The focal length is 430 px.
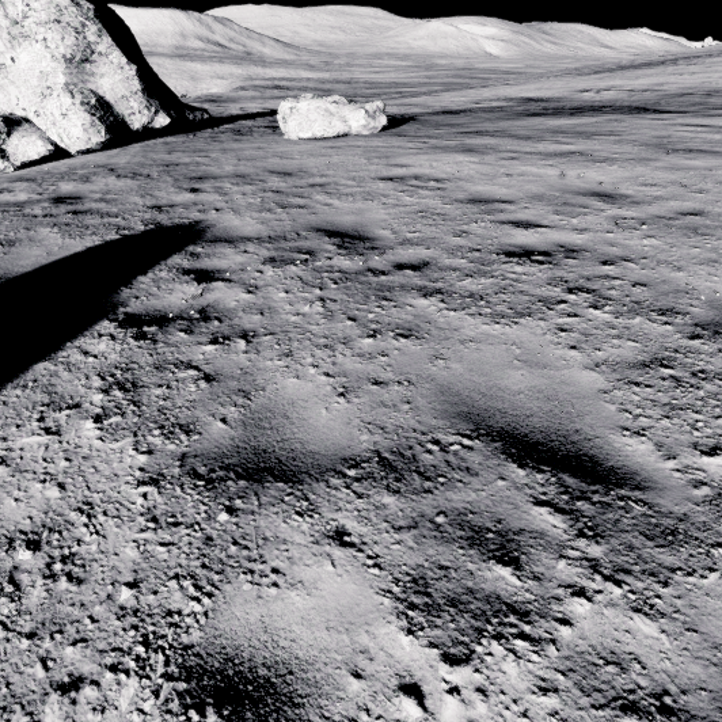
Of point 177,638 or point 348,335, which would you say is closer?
point 177,638

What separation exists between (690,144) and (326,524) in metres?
11.5

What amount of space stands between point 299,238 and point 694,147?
29.4 feet

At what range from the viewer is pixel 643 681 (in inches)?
66.3

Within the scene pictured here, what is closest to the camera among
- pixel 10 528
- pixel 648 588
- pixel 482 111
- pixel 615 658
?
pixel 615 658

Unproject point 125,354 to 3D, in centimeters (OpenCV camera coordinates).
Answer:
(-193, -6, 355)

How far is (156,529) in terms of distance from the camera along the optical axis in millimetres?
2255

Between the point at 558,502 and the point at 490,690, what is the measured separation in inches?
38.6

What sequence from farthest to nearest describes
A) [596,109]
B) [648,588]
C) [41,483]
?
[596,109] > [41,483] > [648,588]

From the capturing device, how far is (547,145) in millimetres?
9834

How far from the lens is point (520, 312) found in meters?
3.94

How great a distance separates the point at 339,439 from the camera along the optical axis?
108 inches

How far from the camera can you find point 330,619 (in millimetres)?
1892

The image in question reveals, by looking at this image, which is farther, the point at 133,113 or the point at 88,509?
the point at 133,113

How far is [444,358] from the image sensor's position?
3.40 metres

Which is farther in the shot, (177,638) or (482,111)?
(482,111)

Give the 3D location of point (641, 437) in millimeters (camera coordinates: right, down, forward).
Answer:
(1710, 463, 2676)

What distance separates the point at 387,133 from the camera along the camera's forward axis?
13.1 meters

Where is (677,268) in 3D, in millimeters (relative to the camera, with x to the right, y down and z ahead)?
(3317, -981, 4523)

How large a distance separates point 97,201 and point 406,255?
5.97 meters

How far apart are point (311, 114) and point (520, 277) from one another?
35.5 ft

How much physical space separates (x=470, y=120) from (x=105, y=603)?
1660 centimetres

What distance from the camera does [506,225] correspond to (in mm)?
5779
